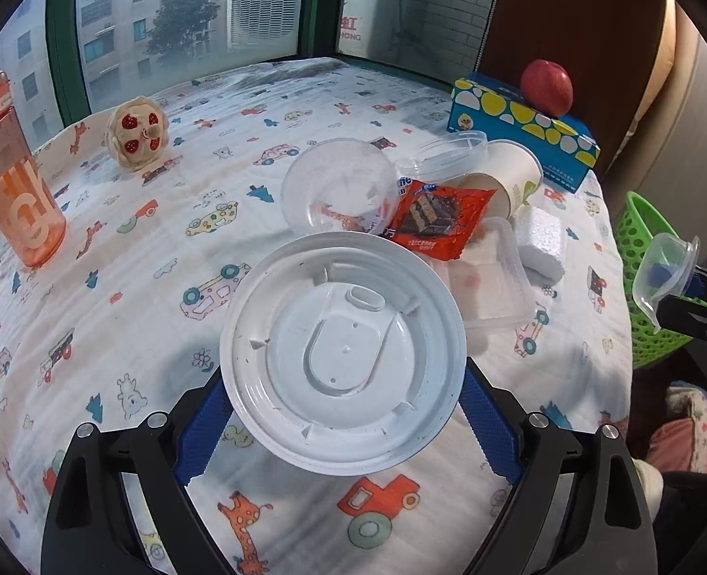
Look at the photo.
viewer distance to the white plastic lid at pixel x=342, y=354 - 104 mm
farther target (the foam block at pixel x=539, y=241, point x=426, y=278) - The foam block at pixel x=539, y=241
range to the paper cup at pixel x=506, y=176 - 203 mm
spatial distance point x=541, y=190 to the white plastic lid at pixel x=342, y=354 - 342 mm
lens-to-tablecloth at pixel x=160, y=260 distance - 180 mm
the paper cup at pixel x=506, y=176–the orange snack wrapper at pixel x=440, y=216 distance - 99 mm
